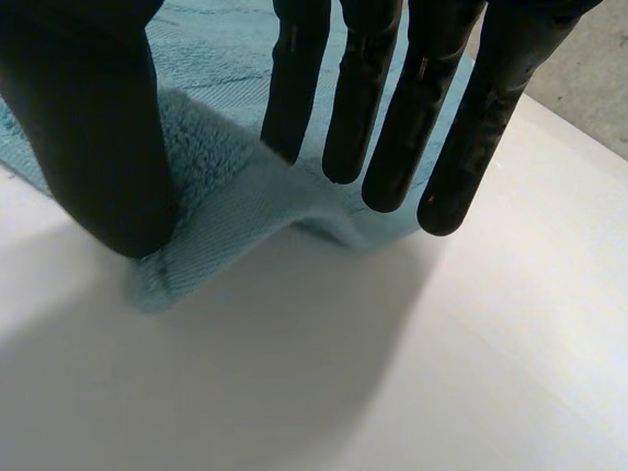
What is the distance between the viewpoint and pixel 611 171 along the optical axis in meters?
0.465

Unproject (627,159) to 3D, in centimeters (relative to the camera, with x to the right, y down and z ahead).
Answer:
(41.0, -9.9, 57.3)

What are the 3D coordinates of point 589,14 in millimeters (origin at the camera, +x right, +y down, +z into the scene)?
(336, -269, 535)

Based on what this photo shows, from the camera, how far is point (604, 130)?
0.573m

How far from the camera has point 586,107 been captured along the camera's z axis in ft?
1.877

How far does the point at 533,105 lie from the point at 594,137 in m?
0.107

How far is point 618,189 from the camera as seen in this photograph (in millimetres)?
414

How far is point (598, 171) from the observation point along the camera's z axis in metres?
0.432

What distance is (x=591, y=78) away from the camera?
0.559 meters

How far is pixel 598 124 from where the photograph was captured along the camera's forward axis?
0.574m

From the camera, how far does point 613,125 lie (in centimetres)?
56.7
